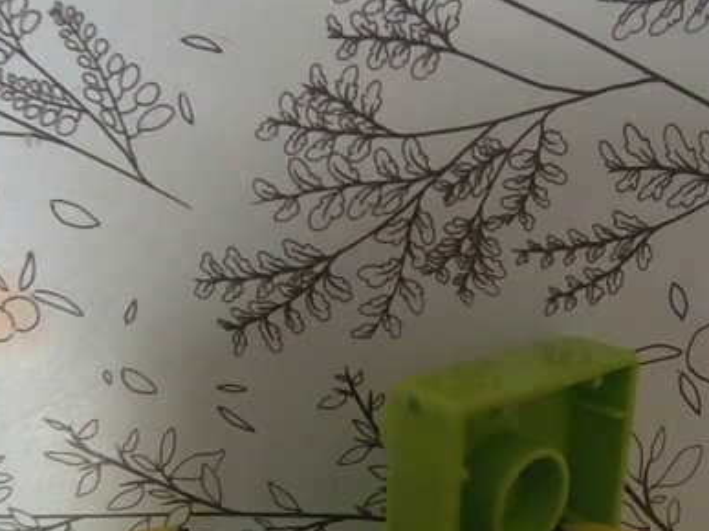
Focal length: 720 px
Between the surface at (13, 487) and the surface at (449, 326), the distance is 6.5 cm.
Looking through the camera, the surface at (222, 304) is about 9.4 cm away.
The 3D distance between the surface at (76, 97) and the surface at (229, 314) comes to 3.3 cm.
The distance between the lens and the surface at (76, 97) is 9.0 cm.
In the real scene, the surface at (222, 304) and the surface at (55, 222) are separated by 2.4 cm, point to point.
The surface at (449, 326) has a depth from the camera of 9.4 cm.
